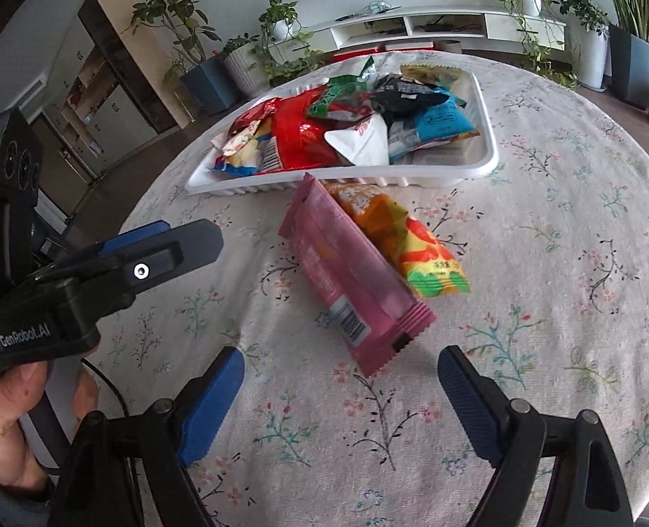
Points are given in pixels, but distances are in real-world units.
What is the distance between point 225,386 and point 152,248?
5.5 centimetres

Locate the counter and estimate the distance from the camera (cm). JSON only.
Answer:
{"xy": [565, 277], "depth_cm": 10.7}

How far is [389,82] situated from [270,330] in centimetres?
18.8

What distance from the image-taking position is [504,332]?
0.109 metres

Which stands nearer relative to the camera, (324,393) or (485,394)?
(485,394)

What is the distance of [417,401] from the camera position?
0.353 ft

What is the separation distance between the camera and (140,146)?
280.5cm

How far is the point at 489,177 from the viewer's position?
0.162 m

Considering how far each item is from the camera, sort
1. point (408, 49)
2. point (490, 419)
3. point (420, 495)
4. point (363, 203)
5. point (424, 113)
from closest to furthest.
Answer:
1. point (490, 419)
2. point (420, 495)
3. point (363, 203)
4. point (424, 113)
5. point (408, 49)

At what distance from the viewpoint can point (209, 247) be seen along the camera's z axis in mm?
107

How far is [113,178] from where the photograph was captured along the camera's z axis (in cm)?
281.5

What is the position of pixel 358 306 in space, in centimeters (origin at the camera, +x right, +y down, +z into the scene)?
(1.5, 1.9, 12.2)

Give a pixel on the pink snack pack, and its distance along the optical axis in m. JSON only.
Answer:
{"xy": [348, 277], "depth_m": 0.128}

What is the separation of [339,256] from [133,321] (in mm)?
220

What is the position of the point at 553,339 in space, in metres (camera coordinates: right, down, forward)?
(0.109, 0.035, 0.095)

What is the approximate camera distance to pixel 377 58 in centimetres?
37.4

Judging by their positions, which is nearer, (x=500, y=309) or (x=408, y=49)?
(x=500, y=309)

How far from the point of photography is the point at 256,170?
237mm

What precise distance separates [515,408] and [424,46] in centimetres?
204.2
